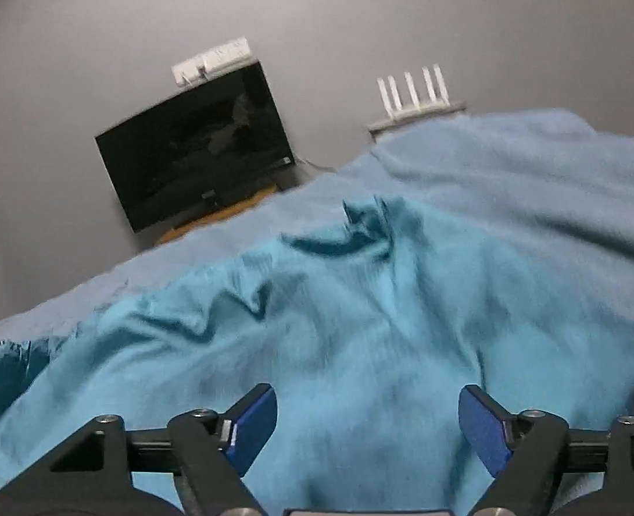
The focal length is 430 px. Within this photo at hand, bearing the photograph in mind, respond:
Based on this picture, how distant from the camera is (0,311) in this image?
6.646 ft

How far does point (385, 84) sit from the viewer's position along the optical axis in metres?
1.854

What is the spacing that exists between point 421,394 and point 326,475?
0.065 meters

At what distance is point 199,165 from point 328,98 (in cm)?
62.6

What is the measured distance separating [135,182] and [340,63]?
104.1cm

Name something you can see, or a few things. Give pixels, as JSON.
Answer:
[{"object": "garment", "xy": [337, 338]}]

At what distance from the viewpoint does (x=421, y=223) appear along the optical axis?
363mm

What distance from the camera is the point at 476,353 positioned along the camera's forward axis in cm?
24.1

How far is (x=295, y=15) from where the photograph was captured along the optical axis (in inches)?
70.31

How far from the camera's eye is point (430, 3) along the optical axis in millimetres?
1742

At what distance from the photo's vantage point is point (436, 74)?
1816mm

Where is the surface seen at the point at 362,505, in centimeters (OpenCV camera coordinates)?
(1.9, 11.5, 18.4)

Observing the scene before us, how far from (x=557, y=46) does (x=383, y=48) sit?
86.7cm

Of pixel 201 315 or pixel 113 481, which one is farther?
pixel 201 315

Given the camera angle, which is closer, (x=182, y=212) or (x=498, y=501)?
(x=498, y=501)

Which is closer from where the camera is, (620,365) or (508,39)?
(620,365)

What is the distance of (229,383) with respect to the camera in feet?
0.876

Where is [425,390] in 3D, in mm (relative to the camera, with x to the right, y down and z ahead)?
(56, 70, 223)
